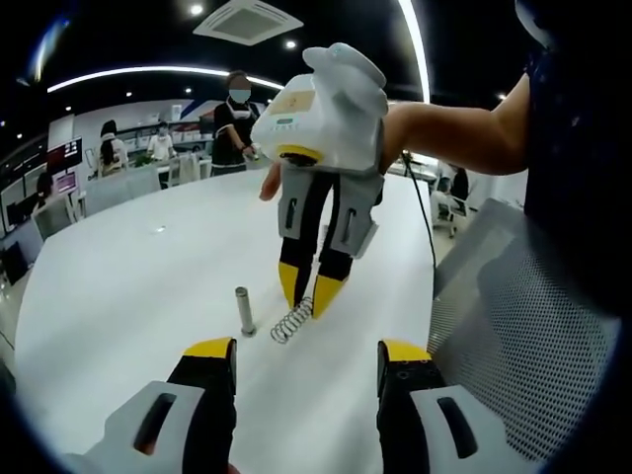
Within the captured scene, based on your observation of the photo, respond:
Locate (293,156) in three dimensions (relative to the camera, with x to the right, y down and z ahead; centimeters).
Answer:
(-1.1, -5.2, 11.6)

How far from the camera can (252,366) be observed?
0.546ft

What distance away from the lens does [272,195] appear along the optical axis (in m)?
0.21

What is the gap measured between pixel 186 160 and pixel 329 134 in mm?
2946

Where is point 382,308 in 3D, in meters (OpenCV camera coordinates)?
(0.090, 0.082, 0.248)

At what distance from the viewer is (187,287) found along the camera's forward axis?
256 mm

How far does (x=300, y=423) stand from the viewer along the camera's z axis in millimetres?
120

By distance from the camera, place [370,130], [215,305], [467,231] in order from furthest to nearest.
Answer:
[467,231], [215,305], [370,130]

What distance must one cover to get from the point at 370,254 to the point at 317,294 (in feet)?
0.77

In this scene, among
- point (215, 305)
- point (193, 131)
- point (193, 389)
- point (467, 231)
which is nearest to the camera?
point (193, 389)

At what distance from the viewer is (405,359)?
80mm

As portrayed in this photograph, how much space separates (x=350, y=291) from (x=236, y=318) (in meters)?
0.15

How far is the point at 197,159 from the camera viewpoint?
2.45 m

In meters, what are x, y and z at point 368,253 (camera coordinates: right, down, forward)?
(0.105, 0.017, 0.378)

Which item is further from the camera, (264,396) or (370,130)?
(264,396)

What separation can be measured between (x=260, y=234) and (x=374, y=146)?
0.35m

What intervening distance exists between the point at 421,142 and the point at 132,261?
0.50 meters

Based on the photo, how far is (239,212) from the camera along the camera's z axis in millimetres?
554

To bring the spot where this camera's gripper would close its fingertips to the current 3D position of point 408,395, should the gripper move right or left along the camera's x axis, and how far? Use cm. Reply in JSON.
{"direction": "right", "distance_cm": 3.1}

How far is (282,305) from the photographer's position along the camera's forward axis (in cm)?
24.7

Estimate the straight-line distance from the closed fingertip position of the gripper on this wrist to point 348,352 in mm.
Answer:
95

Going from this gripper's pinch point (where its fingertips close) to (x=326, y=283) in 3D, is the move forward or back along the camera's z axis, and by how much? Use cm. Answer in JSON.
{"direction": "forward", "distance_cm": 4.9}

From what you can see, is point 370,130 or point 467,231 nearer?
point 370,130

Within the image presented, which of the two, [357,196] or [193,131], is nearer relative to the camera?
[357,196]

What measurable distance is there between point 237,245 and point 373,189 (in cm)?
30.3

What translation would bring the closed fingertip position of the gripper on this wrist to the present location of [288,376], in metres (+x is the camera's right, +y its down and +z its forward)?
(-0.025, 0.061, 0.045)

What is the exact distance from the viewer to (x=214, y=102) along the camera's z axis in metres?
3.64
